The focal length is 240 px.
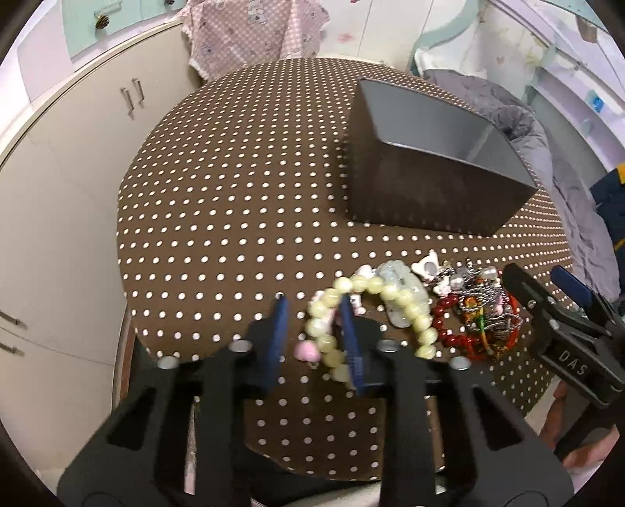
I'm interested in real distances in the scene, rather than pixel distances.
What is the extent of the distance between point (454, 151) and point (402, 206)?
127 millimetres

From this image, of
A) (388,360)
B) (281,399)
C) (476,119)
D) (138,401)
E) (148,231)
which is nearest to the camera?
(138,401)

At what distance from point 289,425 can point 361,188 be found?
13.9 cm

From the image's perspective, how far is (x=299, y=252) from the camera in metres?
0.149

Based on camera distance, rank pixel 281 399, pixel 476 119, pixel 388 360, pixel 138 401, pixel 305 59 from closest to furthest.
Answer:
1. pixel 138 401
2. pixel 388 360
3. pixel 281 399
4. pixel 476 119
5. pixel 305 59

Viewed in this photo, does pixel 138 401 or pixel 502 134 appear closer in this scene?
pixel 138 401

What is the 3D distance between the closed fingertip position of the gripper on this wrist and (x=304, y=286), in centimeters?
1.2

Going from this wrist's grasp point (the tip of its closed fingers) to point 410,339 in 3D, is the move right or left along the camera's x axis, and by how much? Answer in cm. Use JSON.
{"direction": "right", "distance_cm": 5.8}

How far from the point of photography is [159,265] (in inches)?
5.18

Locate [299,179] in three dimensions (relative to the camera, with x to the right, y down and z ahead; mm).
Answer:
(-11, -47, 180)

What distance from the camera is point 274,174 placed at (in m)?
0.180

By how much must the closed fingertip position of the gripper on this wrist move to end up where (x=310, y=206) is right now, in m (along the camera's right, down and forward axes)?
(-0.002, -0.059, 0.038)

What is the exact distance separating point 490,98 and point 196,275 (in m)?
1.599

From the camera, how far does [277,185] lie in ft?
0.573

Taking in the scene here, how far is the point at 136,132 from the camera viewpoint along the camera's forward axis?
0.587 m

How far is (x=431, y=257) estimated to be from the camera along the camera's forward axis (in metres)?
0.151

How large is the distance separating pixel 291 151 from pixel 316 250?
0.096 meters

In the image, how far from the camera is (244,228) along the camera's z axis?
0.507ft

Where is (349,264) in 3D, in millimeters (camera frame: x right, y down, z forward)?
(22, 14, 149)

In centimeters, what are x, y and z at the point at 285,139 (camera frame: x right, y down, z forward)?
(-2.6, -9.3, 20.7)

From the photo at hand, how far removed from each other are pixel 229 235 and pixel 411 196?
11.8 centimetres

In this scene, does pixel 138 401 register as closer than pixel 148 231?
Yes

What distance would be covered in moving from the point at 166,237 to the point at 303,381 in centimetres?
12.5

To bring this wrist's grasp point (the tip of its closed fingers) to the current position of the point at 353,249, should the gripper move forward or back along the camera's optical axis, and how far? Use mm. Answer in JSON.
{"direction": "forward", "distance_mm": 24}

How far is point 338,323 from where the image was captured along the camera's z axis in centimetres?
12.3

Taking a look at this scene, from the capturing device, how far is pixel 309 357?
109mm

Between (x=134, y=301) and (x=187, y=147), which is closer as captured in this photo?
(x=134, y=301)
